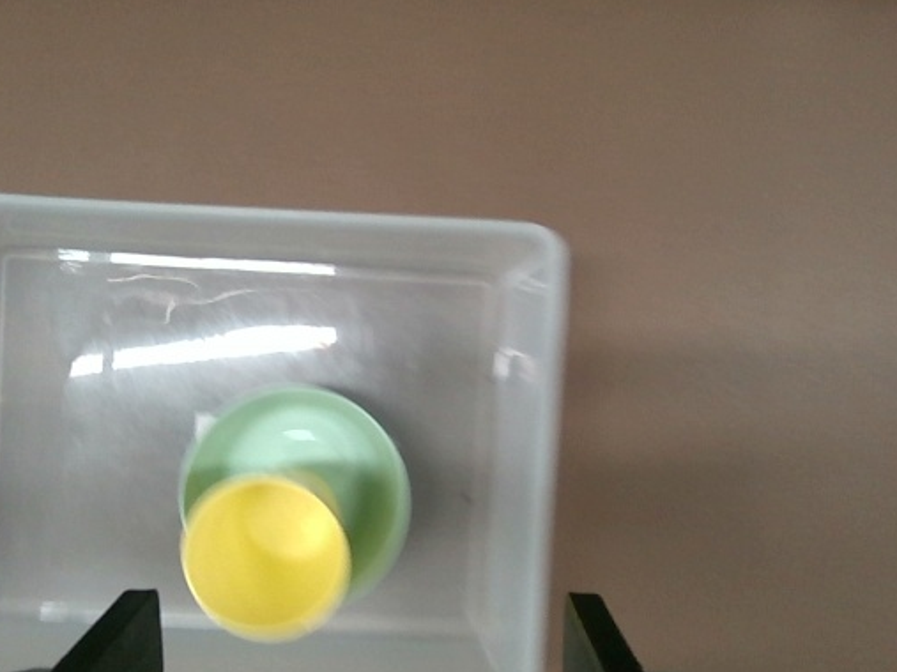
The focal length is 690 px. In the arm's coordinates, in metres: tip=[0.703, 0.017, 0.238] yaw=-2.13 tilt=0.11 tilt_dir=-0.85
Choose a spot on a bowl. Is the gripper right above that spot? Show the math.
Bowl: pixel (358, 474)
Going straight down, the gripper lands at: (376, 491)
Gap right in the picture ≈ -0.011 m
Gap up in the picture ≈ 0.008 m
Picture right, in the arm's axes = (cos(yaw), sin(yaw)) = (cos(-2.13), sin(-2.13)) = (-0.531, -0.848)
Picture up, in the arm's axes = (-sin(yaw), cos(yaw)) = (0.848, -0.531)
Move = gap right × picture right + gap up × picture up = -0.011 × (-0.531, -0.848) + 0.008 × (0.848, -0.531) = (0.013, 0.005) m
New position = tip + move = (0.703, 0.017) + (0.013, 0.005) = (0.716, 0.022) m
Length of the move = √(0.013² + 0.005²) = 0.014 m
Lined up (within 0.02 m)? 0.014 < 0.02, so yes
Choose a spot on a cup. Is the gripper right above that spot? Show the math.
Cup: pixel (268, 557)
Going straight down, the gripper lands at: (376, 491)
Gap right in the picture ≈ -0.051 m
Gap up in the picture ≈ -0.021 m
Picture right, in the arm's axes = (cos(yaw), sin(yaw)) = (cos(-2.13), sin(-2.13)) = (-0.531, -0.848)
Picture up, in the arm's axes = (-sin(yaw), cos(yaw)) = (0.848, -0.531)
Move = gap right × picture right + gap up × picture up = -0.051 × (-0.531, -0.848) + (-0.021) × (0.848, -0.531) = (0.009, 0.054) m
New position = tip + move = (0.703, 0.017) + (0.009, 0.054) = (0.712, 0.071) m
Length of the move = √(0.009² + 0.054²) = 0.055 m
Lined up (within 0.02 m)? 0.055 ≥ 0.02, so no
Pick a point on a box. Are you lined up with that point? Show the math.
Box: pixel (536, 474)
Going straight down, the gripper lands at: (376, 491)
Gap right in the picture ≈ 0.077 m
Gap up in the picture ≈ 0.017 m
Picture right, in the arm's axes = (cos(yaw), sin(yaw)) = (cos(-2.13), sin(-2.13)) = (-0.531, -0.848)
Picture up, in the arm's axes = (-sin(yaw), cos(yaw)) = (0.848, -0.531)
Move = gap right × picture right + gap up × picture up = 0.077 × (-0.531, -0.848) + 0.017 × (0.848, -0.531) = (-0.026, -0.074) m
New position = tip + move = (0.703, 0.017) + (-0.026, -0.074) = (0.677, -0.057) m
Length of the move = √((-0.026)² + (-0.074)²) = 0.078 m
Lined up (within 0.02 m)? 0.078 ≥ 0.02, so no
